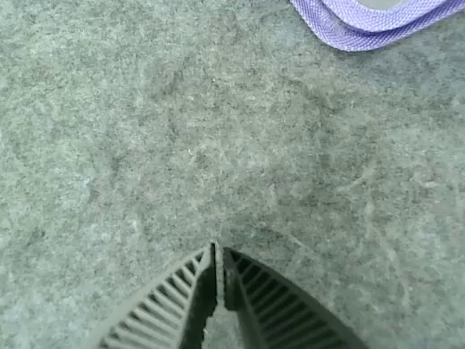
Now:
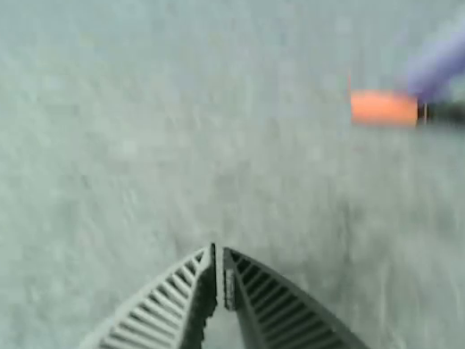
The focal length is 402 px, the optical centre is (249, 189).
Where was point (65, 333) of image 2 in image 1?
out of view
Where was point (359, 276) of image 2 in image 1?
[338, 194]
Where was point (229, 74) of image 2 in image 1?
out of view
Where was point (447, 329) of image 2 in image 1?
[441, 248]
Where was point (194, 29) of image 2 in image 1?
out of view
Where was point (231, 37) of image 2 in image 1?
out of view
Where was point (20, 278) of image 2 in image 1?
out of view
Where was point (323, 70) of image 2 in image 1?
out of view
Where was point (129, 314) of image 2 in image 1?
on the gripper
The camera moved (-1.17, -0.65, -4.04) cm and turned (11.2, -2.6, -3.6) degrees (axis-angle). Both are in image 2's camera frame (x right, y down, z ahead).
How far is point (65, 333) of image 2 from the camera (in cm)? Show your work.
In image 1: out of view, so can't triangulate
Depth by eye ~ 19.7 cm
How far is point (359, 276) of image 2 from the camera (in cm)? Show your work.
In image 1: (338, 194)
Lens distortion: small
Corrected for the turn = (338, 194) rotated by (-11.2, 2.6, 3.6) degrees = (357, 281)
Shift in y = 281 - 276 = 5 px, too small to triangulate
Depth by eye ~ 21.0 cm
